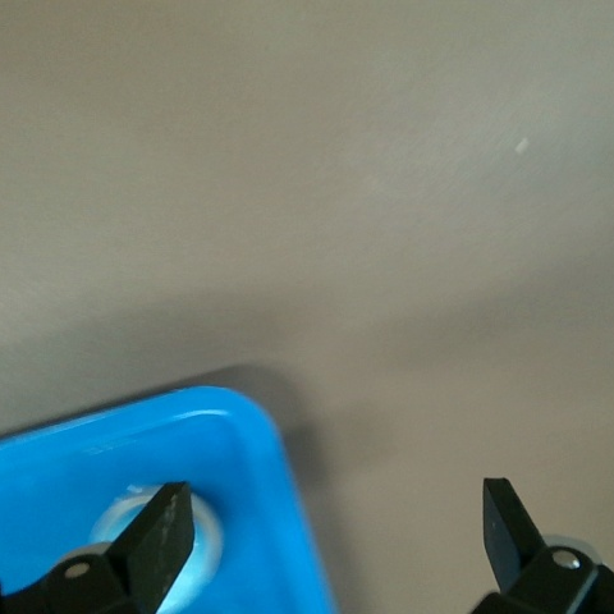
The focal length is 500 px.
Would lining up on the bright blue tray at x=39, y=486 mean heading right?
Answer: no
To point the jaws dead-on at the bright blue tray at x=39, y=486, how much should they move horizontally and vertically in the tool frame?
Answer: left: 16.8 centimeters; down: 4.9 centimeters
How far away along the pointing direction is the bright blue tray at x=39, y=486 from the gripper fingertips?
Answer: 9.9 centimeters
